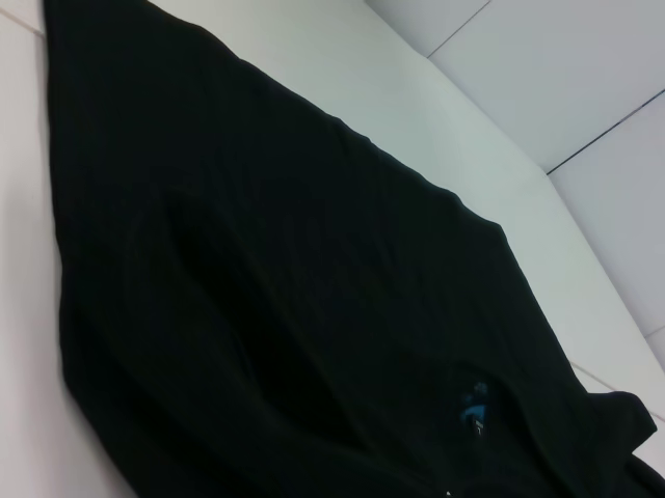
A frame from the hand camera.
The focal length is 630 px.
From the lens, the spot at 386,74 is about 76.2 cm away.
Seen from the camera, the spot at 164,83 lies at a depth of 34.5 cm.
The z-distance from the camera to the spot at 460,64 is 103.2 cm.
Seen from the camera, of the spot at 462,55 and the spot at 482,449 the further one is the spot at 462,55.
